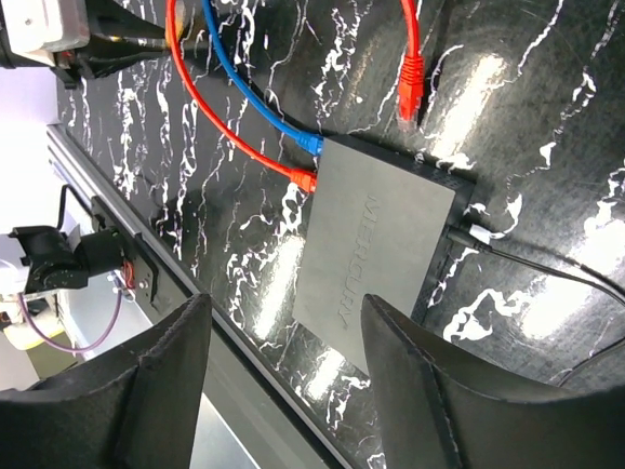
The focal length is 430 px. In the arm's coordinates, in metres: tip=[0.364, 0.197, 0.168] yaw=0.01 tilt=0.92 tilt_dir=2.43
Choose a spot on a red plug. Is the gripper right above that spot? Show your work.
Red plug: pixel (412, 68)
Spot straight below the gripper: (472, 218)
Offset right in the image ~ -0.036 m
Offset up in the image ~ 0.085 m
Image right, in the arm's axes = (cos(yaw), sin(yaw)) = (cos(0.01), sin(0.01)) = (1.000, 0.010)
Image up, in the arm's axes = (-sin(yaw), cos(yaw)) = (-0.010, 1.000)
Move = offset right * image right + offset up * image up = -0.036 * (1.000, 0.010) + 0.085 * (-0.010, 1.000) = (-0.037, 0.085) m
Goal = tip + move = (0.364, 0.197) + (-0.037, 0.085) = (0.327, 0.282) m
Distance to move = sqrt((-0.037)**2 + 0.085**2) = 0.093 m
Lined up (within 0.02 m)? 0.093 >= 0.02, so no
